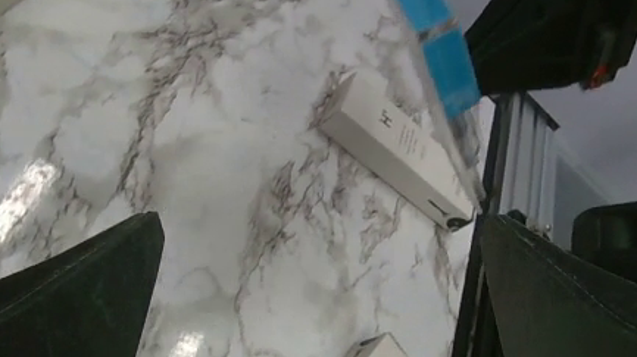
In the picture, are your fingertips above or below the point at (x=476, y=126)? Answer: below
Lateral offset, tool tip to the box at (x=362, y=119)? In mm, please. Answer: right 21 mm
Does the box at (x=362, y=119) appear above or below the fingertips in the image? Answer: above
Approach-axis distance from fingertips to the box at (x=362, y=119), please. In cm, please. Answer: 26.2 cm
